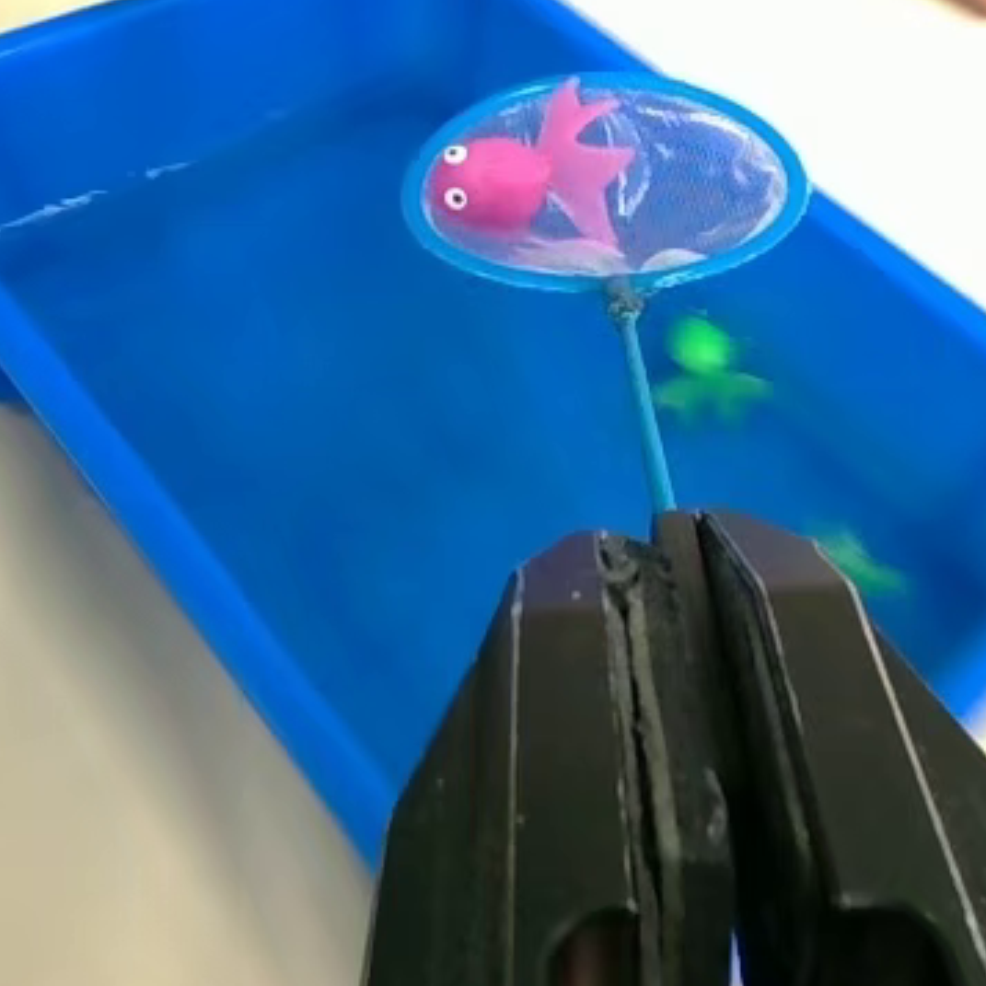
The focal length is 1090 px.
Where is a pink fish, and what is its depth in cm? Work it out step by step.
Location: (490, 186)
Endpoints: (442, 152), (624, 165)
Span in pixels = √((624 − 442)² + (165 − 152)²) = 182 px
Physical span ≈ 3.6 cm
Depth = focal length × physical span ÷ span in pixels = 1090 × 3.6 ÷ 182 = 21.6 cm
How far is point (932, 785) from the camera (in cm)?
6.2
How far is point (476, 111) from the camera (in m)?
0.22
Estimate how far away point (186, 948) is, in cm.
22.8
